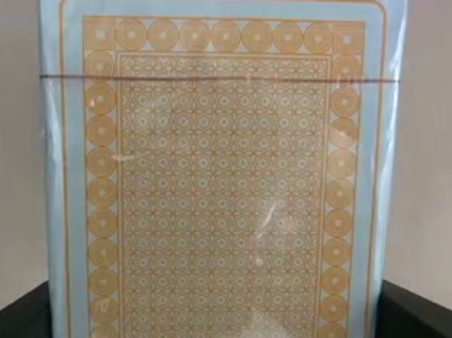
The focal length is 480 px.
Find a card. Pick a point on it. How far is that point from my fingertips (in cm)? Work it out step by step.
Where the fingertips would meet: at (220, 304), depth ≈ 10.9 cm
Card: at (221, 213), depth ≈ 8.9 cm
Forward = object depth − fingertip depth = 8.9 − 10.9 = -2.0 cm
Right of the fingertips ≈ -0.2 cm
Down from the fingertips ≈ -2.0 cm
Straight-line distance = √(forward² + right² + down²) = √((-2.0)² + (-0.2)² + (-2.0)²) = 2.8 cm
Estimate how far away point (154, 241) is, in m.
0.089
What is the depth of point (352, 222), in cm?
9.1
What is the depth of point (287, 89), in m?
0.085
